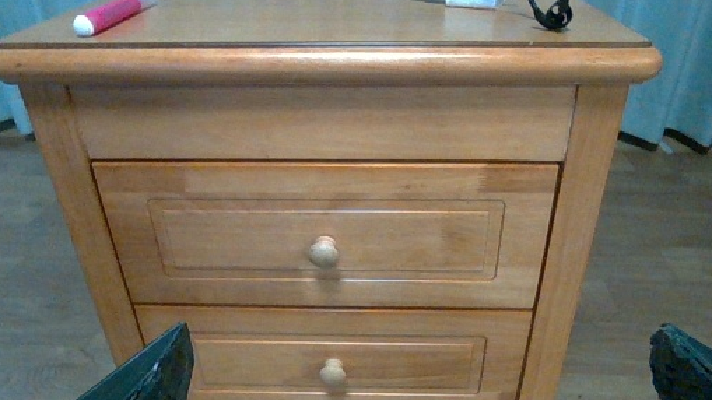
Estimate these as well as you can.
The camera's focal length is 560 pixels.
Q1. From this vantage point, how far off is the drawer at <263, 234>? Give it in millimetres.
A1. 471 millimetres

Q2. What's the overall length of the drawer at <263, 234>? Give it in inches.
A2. 14.5 inches

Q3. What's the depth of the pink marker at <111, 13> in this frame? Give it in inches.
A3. 17.4 inches

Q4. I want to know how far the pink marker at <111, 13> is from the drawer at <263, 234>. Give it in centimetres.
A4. 21.5 centimetres

